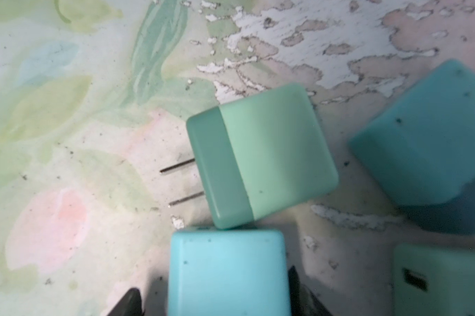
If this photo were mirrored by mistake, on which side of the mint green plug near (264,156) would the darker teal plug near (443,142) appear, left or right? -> Left.
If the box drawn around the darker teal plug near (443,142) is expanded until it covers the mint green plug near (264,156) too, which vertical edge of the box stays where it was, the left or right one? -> Right.
